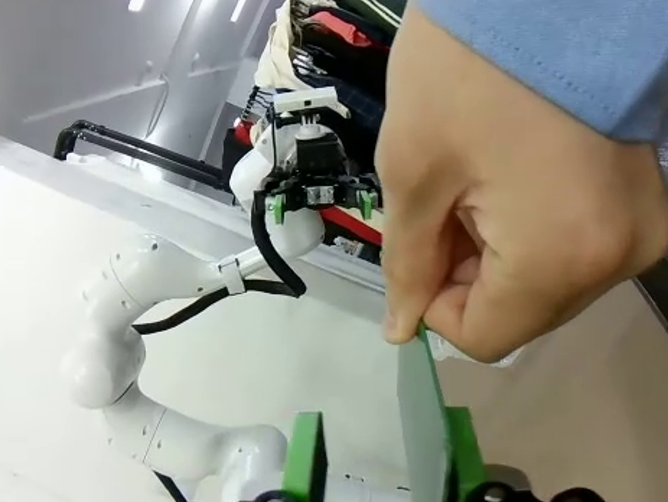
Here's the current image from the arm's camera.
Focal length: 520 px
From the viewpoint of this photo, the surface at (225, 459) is 80 cm away.
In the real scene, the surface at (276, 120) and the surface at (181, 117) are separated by 438 cm, point to point.
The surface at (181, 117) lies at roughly 466 cm from the camera.
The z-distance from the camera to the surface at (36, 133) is 233 cm.
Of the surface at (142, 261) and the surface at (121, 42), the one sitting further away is the surface at (121, 42).
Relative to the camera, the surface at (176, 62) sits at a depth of 400 cm.
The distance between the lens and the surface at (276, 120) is 64 cm.
